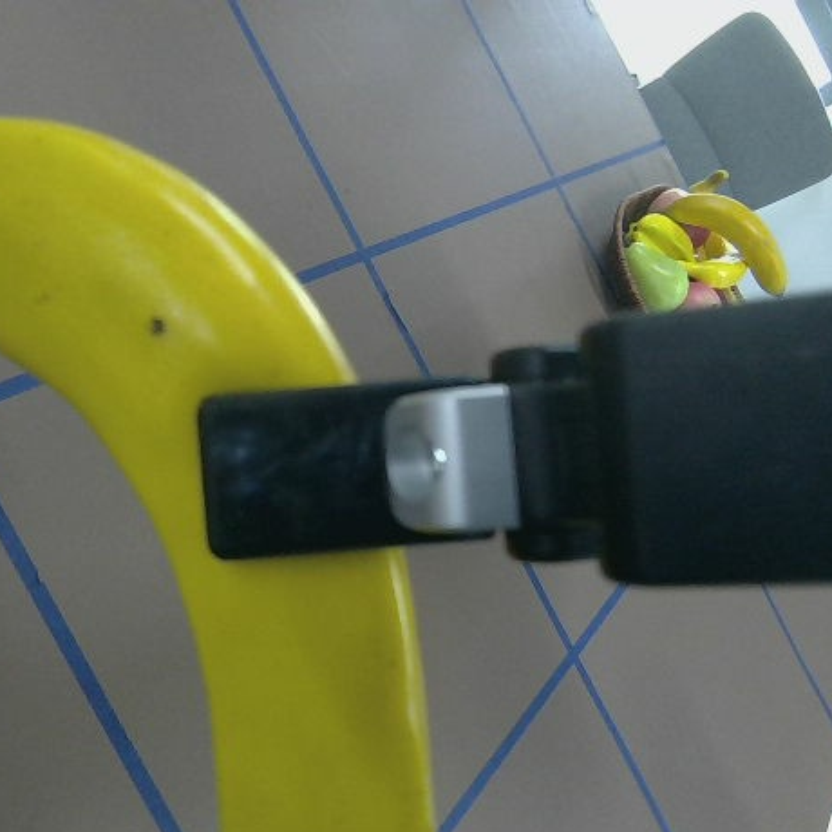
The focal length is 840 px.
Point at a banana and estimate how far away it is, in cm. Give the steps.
Location: (715, 212)
Opposite edges: (688, 196), (785, 271)
Apparent size = √((785 - 688)² + (271 - 196)²) = 123 px
Physical size ≈ 14.7 cm
Distance = focal length × physical size / apparent size = 840 × 14.7 / 123 = 100.4 cm
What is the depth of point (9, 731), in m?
0.425
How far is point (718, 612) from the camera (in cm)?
95.3
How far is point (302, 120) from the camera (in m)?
0.730
